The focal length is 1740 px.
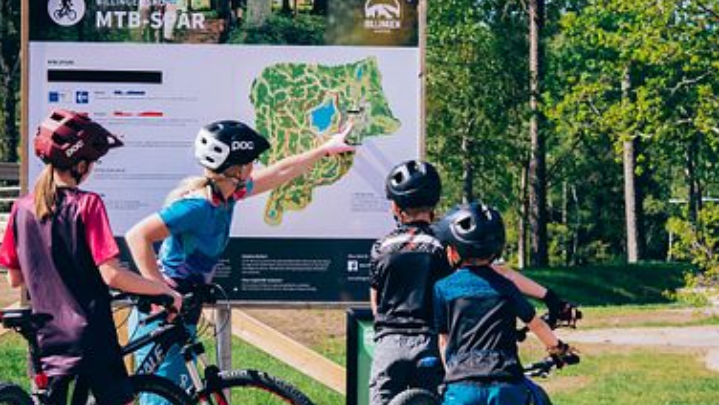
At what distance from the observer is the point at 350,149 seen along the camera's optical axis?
9.43 meters

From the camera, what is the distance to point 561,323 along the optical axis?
8444 mm

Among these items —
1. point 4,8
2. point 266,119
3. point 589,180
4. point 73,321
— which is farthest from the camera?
point 589,180

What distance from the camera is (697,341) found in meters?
26.7

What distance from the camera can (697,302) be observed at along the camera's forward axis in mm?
31077

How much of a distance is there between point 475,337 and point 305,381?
41.2 ft

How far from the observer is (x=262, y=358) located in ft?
73.8

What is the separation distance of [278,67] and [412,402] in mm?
2777

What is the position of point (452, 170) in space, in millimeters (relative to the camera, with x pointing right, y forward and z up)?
(3365, 63041, 1145)

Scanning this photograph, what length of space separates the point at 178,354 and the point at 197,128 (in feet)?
6.36

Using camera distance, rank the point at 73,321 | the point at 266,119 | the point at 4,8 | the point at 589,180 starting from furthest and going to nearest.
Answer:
1. the point at 589,180
2. the point at 4,8
3. the point at 266,119
4. the point at 73,321

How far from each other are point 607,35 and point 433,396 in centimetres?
2296

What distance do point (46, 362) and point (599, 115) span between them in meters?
25.1

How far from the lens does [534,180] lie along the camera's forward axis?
49.6 metres

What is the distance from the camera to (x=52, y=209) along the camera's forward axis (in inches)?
310

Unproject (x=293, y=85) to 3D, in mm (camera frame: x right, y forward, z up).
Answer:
(-385, 10243, 688)

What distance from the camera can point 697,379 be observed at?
21.1 meters

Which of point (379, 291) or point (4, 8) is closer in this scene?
point (379, 291)

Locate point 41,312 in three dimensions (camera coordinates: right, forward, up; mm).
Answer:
(-1436, 7927, -498)

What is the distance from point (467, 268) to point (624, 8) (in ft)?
78.1

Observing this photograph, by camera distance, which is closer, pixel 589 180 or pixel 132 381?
pixel 132 381

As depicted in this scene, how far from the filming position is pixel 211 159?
8595mm

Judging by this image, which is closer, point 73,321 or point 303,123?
point 73,321
